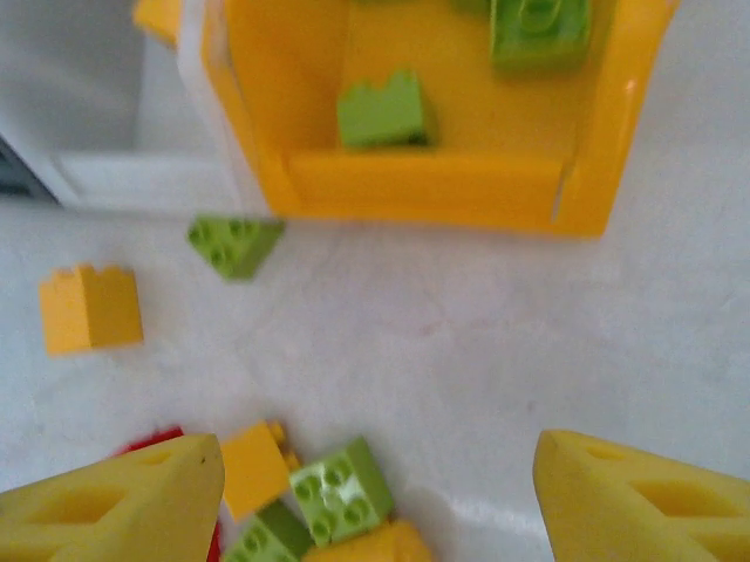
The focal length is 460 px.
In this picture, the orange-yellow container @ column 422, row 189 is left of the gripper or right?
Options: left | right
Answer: right
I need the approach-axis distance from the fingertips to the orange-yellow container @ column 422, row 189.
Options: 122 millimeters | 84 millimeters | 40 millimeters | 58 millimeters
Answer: 84 millimeters
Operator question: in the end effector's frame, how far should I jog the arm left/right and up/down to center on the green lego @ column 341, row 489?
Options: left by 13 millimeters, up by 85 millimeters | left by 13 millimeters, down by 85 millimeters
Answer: left by 13 millimeters, down by 85 millimeters
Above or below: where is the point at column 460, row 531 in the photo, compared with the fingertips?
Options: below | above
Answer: below
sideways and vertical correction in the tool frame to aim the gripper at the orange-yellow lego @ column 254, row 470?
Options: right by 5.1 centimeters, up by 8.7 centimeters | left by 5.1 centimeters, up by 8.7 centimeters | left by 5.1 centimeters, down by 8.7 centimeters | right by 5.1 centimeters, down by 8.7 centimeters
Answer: left by 5.1 centimeters, down by 8.7 centimeters
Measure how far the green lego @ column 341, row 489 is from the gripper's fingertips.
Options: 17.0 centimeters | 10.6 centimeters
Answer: 10.6 centimeters
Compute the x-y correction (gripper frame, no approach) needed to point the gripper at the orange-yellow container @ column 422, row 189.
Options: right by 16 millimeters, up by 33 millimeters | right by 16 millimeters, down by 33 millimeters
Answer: right by 16 millimeters, up by 33 millimeters
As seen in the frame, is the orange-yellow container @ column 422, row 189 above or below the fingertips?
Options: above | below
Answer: above
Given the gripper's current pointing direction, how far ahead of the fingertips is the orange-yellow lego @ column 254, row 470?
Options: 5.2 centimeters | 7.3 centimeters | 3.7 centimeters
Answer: 7.3 centimeters
